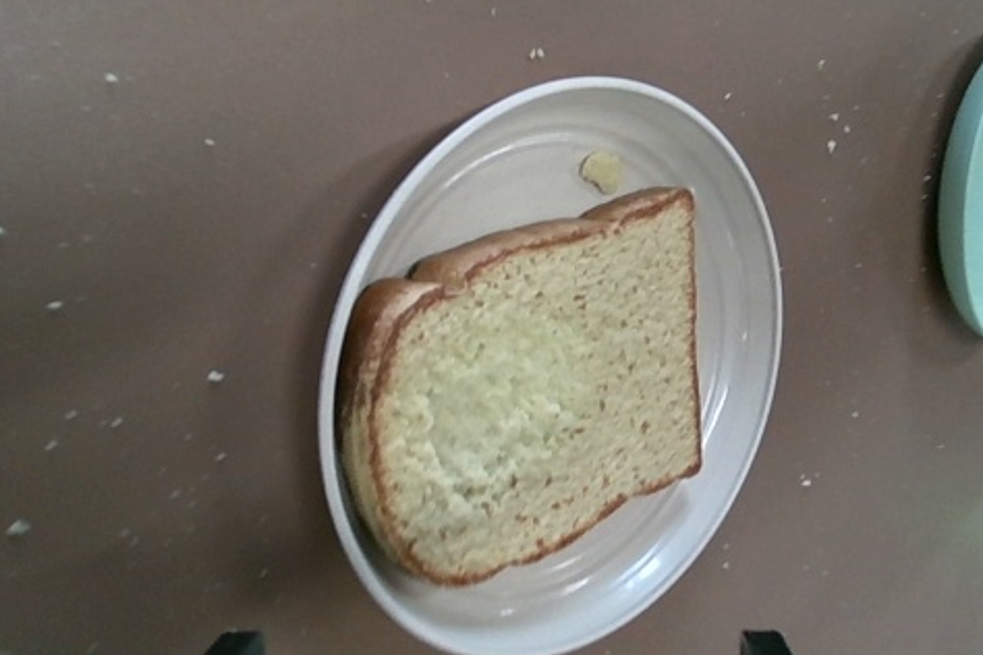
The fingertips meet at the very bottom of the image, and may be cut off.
Distance from the fingertips to the bread: 10.4cm.
The distance from the fingertips to the plate seen at x=504, y=171 is 14.8cm.
